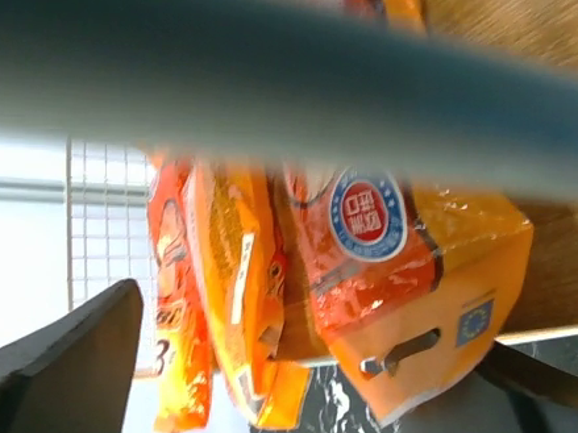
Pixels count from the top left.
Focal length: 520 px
How far would my fingertips travel in a straight line to get to the orange BIC razor bag at <410, 312>? Measure in inches. Round it. Format: JSON -> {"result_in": 2}
